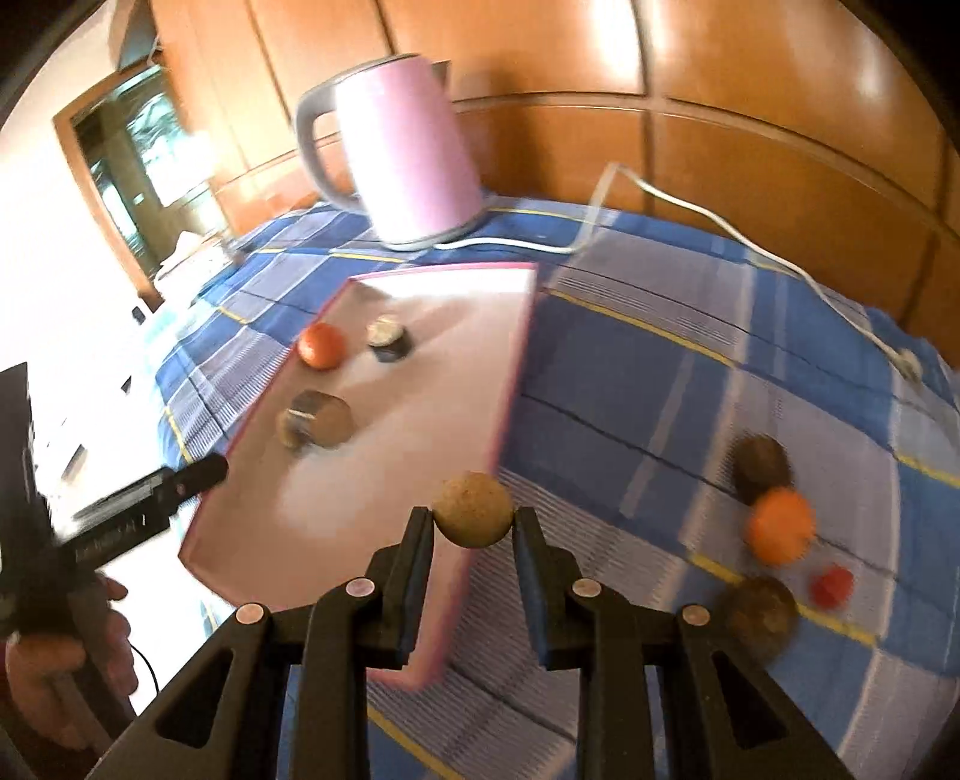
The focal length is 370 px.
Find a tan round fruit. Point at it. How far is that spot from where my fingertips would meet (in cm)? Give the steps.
Where the fingertips would meet: at (475, 520), depth ≈ 12.9 cm
Tan round fruit: at (471, 507), depth ≈ 11.2 cm
Forward = object depth - fingertip depth = 11.2 - 12.9 = -1.7 cm
Right of the fingertips ≈ -0.1 cm
Down from the fingertips ≈ -0.9 cm
Distance = sqrt(forward^2 + right^2 + down^2) = sqrt((-1.7)^2 + (-0.1)^2 + (-0.9)^2) = 1.9 cm
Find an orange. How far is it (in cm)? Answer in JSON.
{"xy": [321, 345], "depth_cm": 27.3}
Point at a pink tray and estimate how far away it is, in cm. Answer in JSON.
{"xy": [291, 526], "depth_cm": 20.7}
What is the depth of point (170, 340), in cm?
48.1
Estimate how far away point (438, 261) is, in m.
0.371
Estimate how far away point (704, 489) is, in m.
0.179
